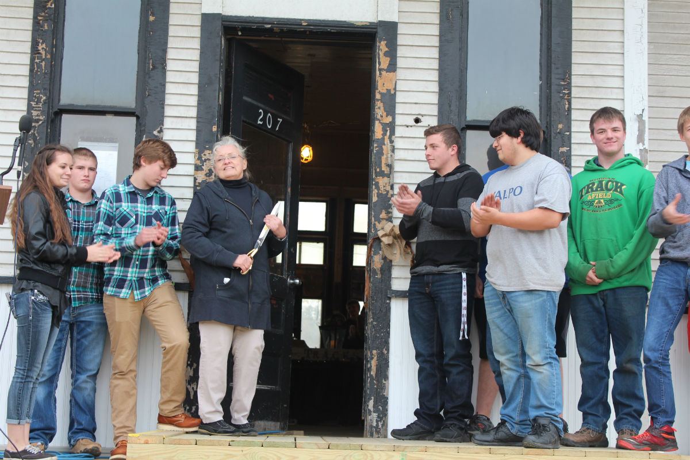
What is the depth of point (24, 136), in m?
4.238
